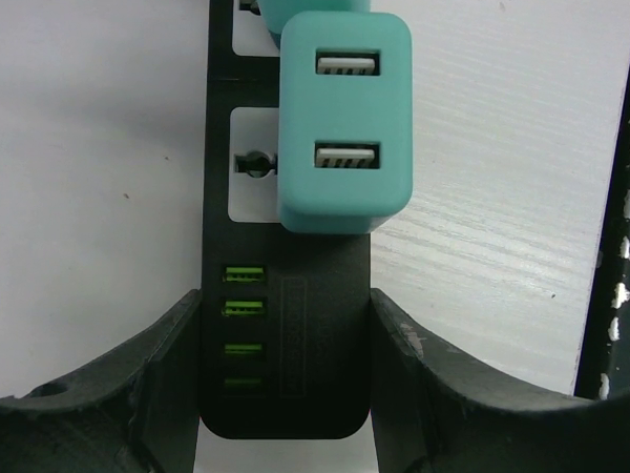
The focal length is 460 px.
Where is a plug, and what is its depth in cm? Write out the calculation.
Position in the image: (347, 72)
Edge pixels: (279, 122), (412, 122)
Apparent span = 412 - 279 = 133 px
Real span: about 2.5 cm
Depth = focal length * real span / apparent span = 460 * 2.5 / 133 = 8.6 cm
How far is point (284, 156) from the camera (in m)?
0.087
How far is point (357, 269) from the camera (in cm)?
12.9
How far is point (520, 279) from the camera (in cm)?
16.2
